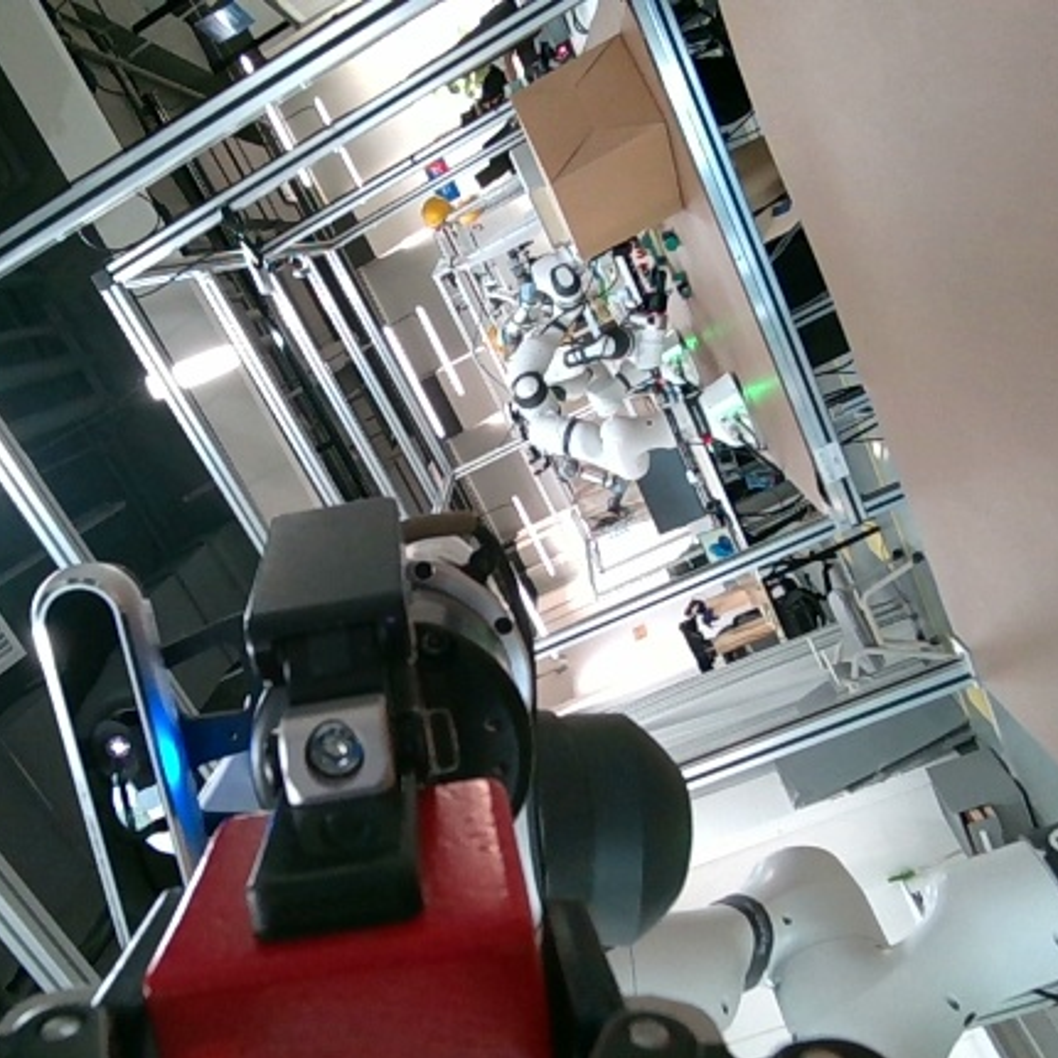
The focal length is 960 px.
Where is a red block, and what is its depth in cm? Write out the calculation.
Position in the image: (382, 1051)
Endpoints: (155, 1033), (538, 971)
Size in pixels = sqrt((538 - 155)**2 + (1033 - 971)**2) = 388 px
Physical size ~ 4.8 cm
Depth = focal length * physical size / size in pixels = 960 * 4.8 / 388 = 11.9 cm
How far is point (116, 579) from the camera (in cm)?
21.0
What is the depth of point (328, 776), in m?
0.14
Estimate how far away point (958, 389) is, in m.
0.95
